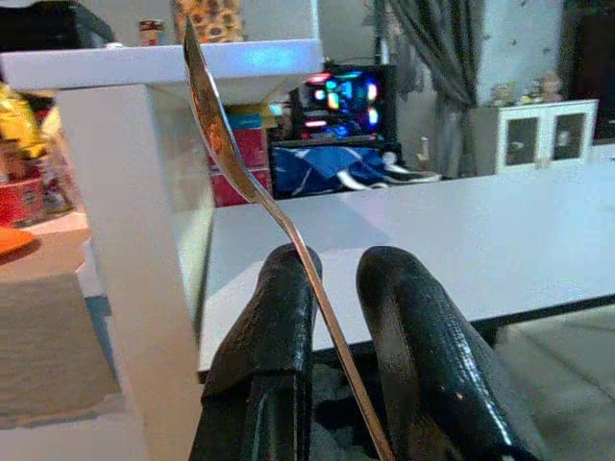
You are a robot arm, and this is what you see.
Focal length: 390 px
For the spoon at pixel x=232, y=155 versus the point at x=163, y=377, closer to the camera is the spoon at pixel x=232, y=155.
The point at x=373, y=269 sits 8.9 cm from the camera.
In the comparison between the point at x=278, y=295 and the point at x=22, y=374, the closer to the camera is the point at x=278, y=295.
